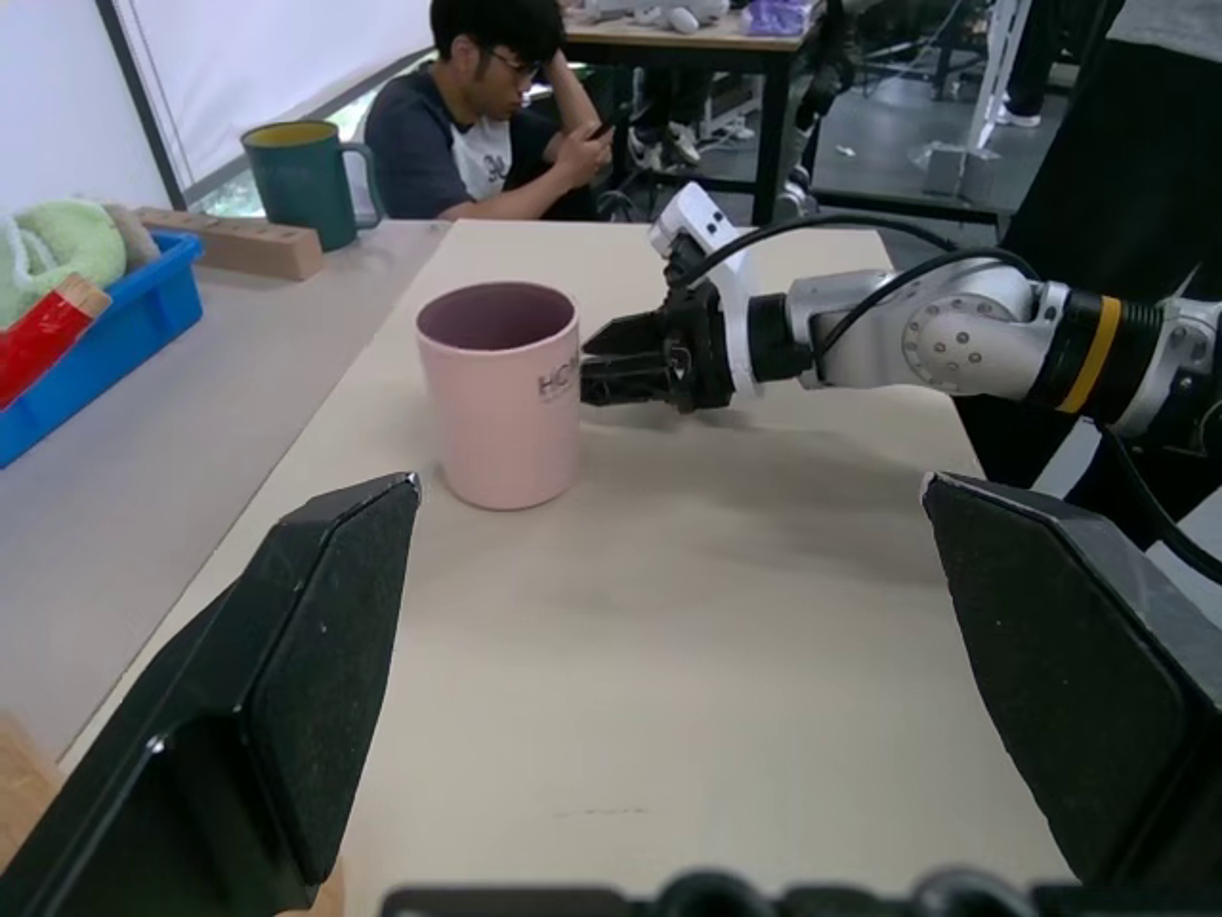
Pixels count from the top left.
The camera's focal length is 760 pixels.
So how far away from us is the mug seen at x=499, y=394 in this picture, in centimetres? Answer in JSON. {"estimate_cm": 36.6}
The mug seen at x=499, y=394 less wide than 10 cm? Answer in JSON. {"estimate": true}
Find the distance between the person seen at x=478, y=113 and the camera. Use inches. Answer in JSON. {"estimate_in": 50.8}
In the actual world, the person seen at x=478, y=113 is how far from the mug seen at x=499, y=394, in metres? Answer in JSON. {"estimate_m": 1.097}
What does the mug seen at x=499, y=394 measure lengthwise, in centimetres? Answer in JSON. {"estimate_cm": 12.4}
